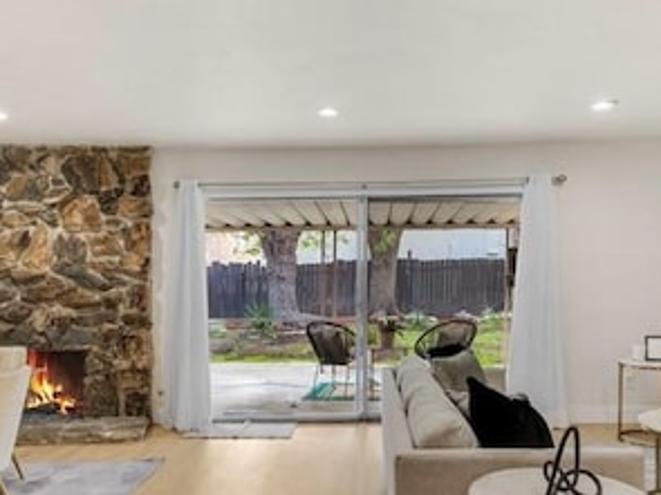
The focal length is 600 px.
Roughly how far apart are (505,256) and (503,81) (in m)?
2.34

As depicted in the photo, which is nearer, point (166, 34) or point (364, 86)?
point (166, 34)

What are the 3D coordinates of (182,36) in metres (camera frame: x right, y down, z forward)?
(-0.71, -1.02, 3.03)

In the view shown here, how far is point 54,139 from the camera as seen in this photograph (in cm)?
525

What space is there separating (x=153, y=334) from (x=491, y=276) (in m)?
3.19

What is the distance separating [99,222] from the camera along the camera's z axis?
18.0 feet

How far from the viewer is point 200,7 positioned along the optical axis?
2720mm

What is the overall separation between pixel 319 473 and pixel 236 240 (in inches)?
107

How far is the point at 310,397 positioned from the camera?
20.5 ft

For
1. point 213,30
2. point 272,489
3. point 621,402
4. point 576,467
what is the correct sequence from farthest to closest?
point 621,402 → point 272,489 → point 213,30 → point 576,467

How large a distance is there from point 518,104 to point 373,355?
2.59 meters

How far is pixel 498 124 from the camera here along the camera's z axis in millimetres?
4670

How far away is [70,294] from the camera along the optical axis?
547cm

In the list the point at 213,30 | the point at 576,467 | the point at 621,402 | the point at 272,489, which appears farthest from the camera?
the point at 621,402

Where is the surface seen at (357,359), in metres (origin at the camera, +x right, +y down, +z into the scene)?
(0.26, 1.04, 5.51)

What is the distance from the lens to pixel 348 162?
18.0ft

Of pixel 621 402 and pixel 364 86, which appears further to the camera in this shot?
pixel 621 402

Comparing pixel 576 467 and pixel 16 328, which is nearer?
pixel 576 467

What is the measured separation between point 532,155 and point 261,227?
268 cm

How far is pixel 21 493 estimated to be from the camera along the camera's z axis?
3704 millimetres

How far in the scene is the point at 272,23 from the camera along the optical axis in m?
2.88

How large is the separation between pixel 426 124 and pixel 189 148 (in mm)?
2224

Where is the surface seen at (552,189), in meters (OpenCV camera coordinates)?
(1.94, -0.50, 5.22)
